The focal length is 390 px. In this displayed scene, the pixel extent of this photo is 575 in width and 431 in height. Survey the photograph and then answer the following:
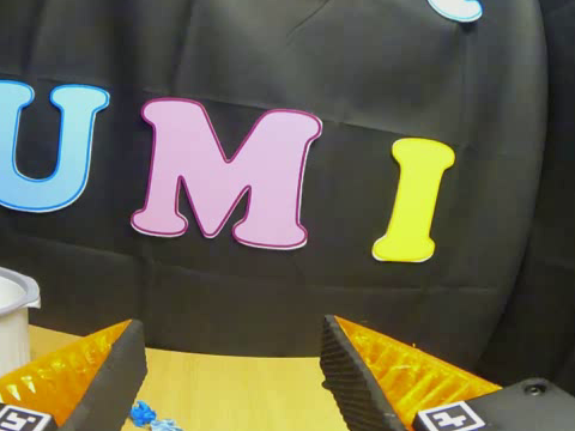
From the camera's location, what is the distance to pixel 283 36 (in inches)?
28.94

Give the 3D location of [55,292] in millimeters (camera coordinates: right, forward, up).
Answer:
(-503, 729, -216)

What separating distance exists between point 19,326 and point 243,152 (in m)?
0.542

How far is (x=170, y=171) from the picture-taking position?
0.728 meters

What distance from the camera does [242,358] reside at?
82.2 centimetres

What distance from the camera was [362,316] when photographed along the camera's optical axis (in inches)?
34.44

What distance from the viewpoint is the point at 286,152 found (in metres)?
0.766

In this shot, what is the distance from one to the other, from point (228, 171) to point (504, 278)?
0.830 meters

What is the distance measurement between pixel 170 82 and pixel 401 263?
68.7 cm

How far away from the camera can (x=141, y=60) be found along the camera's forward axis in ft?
2.236

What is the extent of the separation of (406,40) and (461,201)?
46.2 cm

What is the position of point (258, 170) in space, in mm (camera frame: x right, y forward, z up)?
(-58, 760, 102)

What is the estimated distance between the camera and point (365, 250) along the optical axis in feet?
2.770

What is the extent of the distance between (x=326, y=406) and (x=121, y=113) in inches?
30.14

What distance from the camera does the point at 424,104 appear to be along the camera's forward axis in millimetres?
826

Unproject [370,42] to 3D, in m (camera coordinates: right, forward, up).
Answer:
(0.204, 0.777, 0.436)

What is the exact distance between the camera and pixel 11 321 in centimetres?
36.8

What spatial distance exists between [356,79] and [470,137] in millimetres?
342
